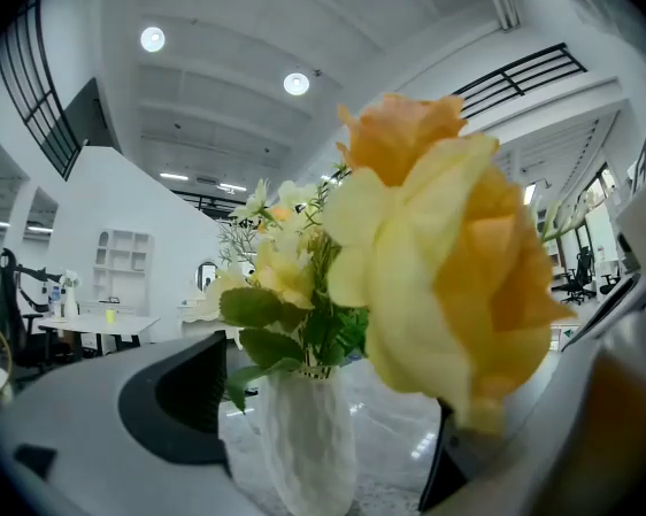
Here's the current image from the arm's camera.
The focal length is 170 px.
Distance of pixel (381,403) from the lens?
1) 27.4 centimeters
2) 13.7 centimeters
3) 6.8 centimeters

1

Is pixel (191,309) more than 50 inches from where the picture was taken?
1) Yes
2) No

1

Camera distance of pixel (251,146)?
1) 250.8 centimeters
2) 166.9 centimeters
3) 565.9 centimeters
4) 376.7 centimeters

3

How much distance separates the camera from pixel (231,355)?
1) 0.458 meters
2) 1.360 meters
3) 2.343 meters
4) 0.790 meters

3

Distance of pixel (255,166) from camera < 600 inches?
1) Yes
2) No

1

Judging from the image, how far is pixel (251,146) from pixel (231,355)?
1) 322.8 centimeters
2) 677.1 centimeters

2

